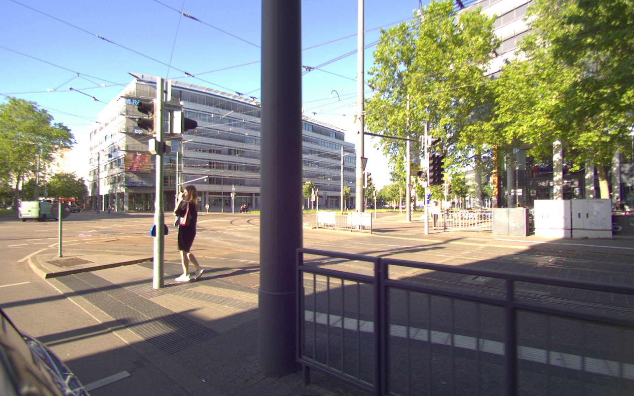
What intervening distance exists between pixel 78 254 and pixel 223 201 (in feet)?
217

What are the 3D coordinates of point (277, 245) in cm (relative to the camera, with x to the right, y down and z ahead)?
(-125, 170, 1190)

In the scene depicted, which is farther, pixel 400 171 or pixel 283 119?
pixel 400 171

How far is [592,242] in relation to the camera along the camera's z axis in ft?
36.3

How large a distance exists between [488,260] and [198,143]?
2665 inches

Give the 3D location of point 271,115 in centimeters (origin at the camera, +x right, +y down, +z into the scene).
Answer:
(-33, -64, 269)

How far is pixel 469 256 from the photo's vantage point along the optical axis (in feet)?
30.3

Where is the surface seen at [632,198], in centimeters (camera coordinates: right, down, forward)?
(4230, 25, 4342)

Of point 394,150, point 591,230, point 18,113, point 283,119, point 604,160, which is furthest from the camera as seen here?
point 18,113

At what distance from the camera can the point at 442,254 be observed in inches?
371

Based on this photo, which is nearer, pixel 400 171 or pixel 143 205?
pixel 400 171

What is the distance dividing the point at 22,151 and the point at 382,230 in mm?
60109

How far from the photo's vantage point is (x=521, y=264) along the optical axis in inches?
312

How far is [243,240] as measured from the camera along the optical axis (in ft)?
44.8

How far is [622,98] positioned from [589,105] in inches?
34.0

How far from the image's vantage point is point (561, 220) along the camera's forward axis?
492 inches

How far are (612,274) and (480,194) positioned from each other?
136 ft

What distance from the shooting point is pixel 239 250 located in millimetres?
10467

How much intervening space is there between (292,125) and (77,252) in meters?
10.3

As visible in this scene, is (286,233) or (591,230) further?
(286,233)

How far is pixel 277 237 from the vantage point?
15198 millimetres

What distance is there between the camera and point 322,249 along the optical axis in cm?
1082

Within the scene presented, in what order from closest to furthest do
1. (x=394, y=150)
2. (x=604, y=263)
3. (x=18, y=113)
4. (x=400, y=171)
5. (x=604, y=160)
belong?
1. (x=604, y=263)
2. (x=604, y=160)
3. (x=400, y=171)
4. (x=394, y=150)
5. (x=18, y=113)
